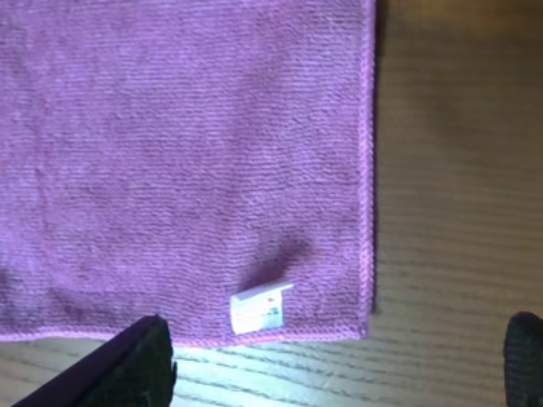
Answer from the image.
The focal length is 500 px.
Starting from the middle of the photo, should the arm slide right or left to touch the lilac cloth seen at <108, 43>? Left
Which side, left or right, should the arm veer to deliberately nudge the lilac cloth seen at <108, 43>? Left
